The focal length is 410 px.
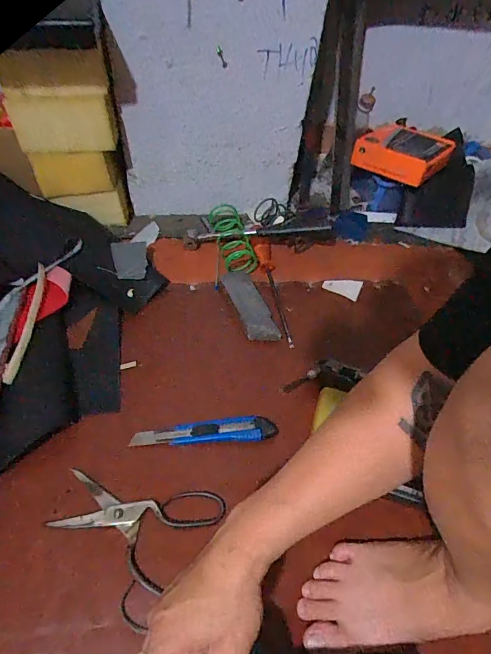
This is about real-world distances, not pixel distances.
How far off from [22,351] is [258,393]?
33.1 centimetres

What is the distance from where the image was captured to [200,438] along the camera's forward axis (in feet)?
1.72

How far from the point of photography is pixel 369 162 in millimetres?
785

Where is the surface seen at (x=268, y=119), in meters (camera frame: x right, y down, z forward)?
(0.040, -0.356, 0.705)

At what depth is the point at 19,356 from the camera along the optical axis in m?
0.56

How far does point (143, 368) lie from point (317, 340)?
0.27 meters

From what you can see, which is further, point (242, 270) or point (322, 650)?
point (242, 270)

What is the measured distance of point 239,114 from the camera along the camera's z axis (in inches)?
27.32

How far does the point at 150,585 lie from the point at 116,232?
570 mm

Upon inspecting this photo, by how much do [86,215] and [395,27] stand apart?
667 mm

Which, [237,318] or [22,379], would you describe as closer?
[22,379]

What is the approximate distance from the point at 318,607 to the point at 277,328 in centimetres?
36.3

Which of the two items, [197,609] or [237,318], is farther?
[237,318]

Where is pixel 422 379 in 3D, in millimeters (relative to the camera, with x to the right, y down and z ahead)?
(138, 41, 321)

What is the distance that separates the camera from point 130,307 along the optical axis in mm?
642

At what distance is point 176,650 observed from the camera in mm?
291

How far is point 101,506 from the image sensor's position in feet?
1.53

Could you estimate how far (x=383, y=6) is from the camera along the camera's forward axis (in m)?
0.73

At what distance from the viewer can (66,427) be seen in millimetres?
529

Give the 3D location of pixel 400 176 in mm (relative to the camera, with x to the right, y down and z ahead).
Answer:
(285, -277, 757)

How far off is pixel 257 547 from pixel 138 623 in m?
0.19

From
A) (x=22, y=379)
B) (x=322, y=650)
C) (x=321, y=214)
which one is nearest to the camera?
(x=322, y=650)

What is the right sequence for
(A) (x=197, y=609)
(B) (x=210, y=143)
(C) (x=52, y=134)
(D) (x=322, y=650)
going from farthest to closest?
(B) (x=210, y=143) > (C) (x=52, y=134) > (D) (x=322, y=650) > (A) (x=197, y=609)
